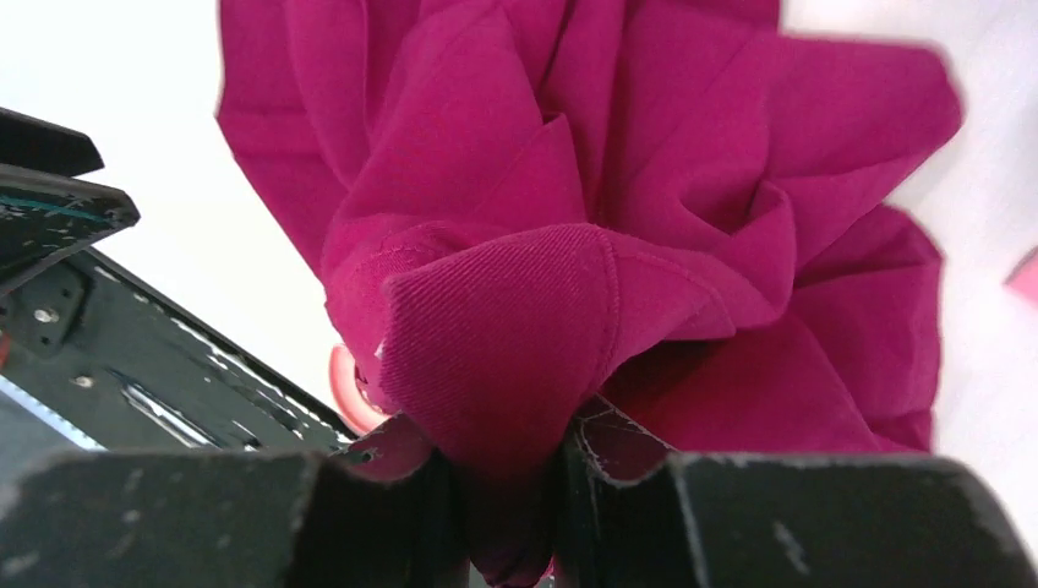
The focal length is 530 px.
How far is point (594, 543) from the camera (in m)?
0.067
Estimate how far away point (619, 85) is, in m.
0.300
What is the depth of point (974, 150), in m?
0.282
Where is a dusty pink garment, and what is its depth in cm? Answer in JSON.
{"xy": [574, 180], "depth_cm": 25.3}
